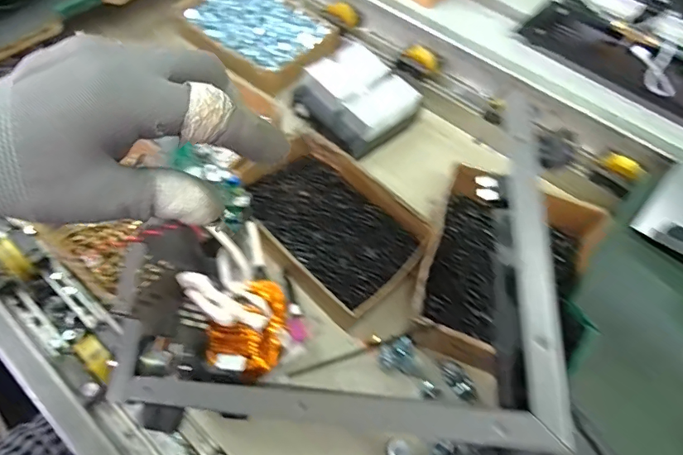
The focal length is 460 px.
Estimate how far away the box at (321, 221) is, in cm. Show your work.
Edges: (242, 160), (391, 308)
Physical size ≈ 24.1 cm
Size in pixels = √((391 - 242)² + (308 - 160)²) = 210 px
Distance = focal length × physical size / size in pixels = 460 × 24.1 / 210 = 52.8 cm
